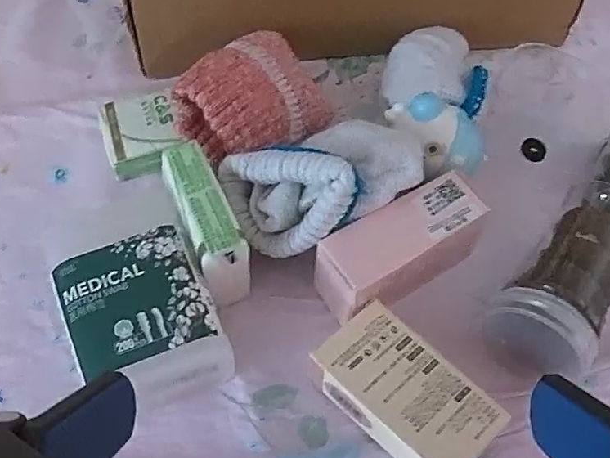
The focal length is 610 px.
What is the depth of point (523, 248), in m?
0.31
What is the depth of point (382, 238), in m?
0.26
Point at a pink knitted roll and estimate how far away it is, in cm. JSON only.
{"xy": [252, 92], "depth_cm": 29.4}
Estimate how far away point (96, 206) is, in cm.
30.5
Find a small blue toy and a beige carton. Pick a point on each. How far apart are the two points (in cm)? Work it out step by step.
Small blue toy: at (442, 130), depth ≈ 28.8 cm
Beige carton: at (411, 405), depth ≈ 23.3 cm
Difference in the image plane ≈ 11.9 cm
Depth difference = 28.8 - 23.3 = 5.5 cm
Straight-line distance = √(difference in the image plane² + depth difference²) = √(11.9² + 5.5²) = 13.1 cm
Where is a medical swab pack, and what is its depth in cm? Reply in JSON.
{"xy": [141, 314], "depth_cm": 23.0}
